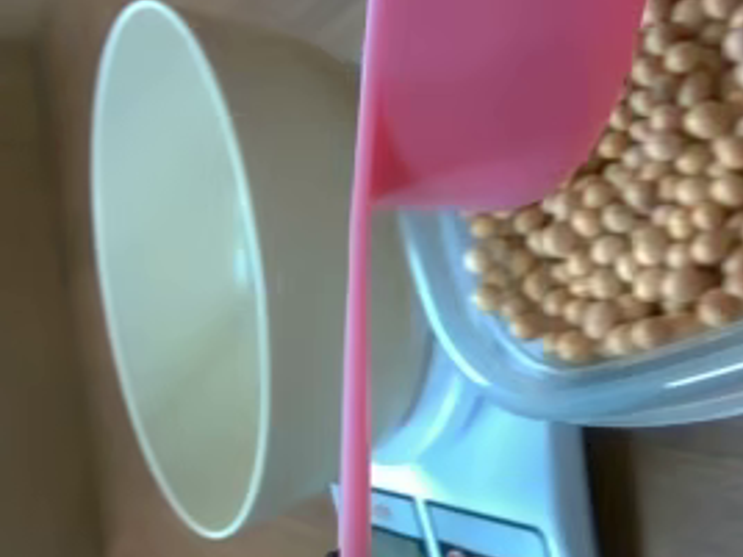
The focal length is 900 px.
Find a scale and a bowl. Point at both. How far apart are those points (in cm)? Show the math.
Scale: pixel (486, 555), depth ~ 29.5 cm
Bowl: pixel (245, 90), depth ~ 22.8 cm
Gap in the image plane ~ 15.1 cm
Depth gap = 29.5 - 22.8 = 6.7 cm
Distance = sqrt(gap in the image plane**2 + depth gap**2) = sqrt(15.1**2 + 6.7**2) = 16.5 cm
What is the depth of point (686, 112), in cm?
17.0
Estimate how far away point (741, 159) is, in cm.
16.1
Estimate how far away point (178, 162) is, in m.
0.349
